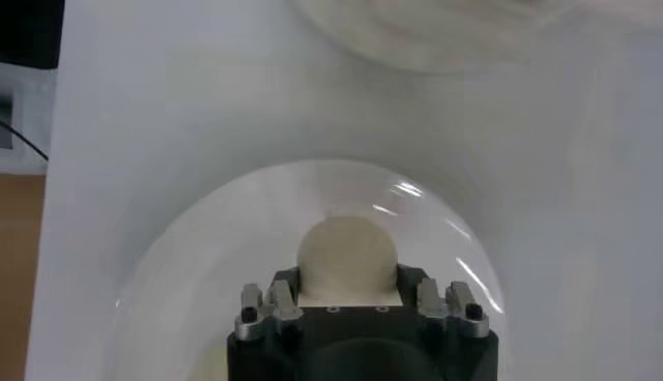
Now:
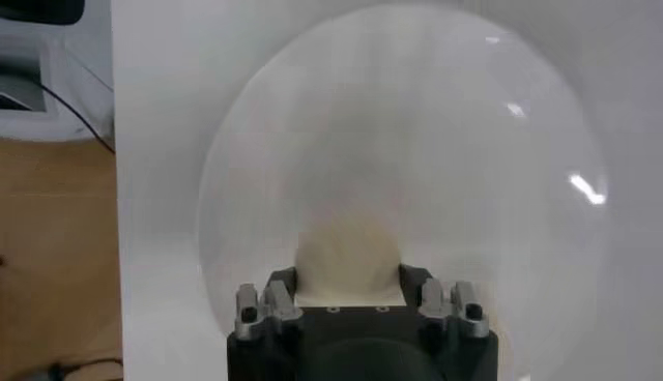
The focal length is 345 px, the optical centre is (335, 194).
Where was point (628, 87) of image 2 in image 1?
[529, 219]
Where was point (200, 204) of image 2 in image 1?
[117, 317]
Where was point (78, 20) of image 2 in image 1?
[54, 68]
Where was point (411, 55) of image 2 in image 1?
[329, 189]
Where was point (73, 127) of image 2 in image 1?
[34, 164]
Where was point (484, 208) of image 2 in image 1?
hidden
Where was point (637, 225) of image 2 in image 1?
[535, 342]
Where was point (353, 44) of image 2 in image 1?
[275, 179]
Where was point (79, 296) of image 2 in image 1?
[22, 331]
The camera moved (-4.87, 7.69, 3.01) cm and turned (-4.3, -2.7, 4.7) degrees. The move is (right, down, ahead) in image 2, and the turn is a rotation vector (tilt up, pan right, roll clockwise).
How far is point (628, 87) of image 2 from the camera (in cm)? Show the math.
Match in image 1: (529, 219)
Lens distortion: small
Without the rotation = (529, 219) rotated by (4.3, 2.7, -4.7) degrees = (551, 176)
Shift in y = 176 - 87 = 89 px
Pixels from centre = 176 - 194 = -18 px
Depth = (focal length * move down - pixels from centre * move ahead) / shift = (345 * 7.69 - (-18) * 3.01) / 89 = (2653.05 - (-54.18)) / 89 = 2707.23 / 89 = 30.4 cm
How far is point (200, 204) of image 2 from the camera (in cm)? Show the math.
Match in image 1: (117, 317)
Lens distortion: small
Without the rotation = (117, 317) rotated by (4.3, 2.7, -4.7) degrees = (153, 301)
Shift in y = 301 - 204 = 97 px
Pixels from centre = 301 - 194 = 107 px
Depth = (focal length * move down - pixels from centre * move ahead) / shift = (345 * 7.69 - 107 * 3.01) / 97 = (2653.05 - 322.07) / 97 = 2330.98 / 97 = 24.0 cm
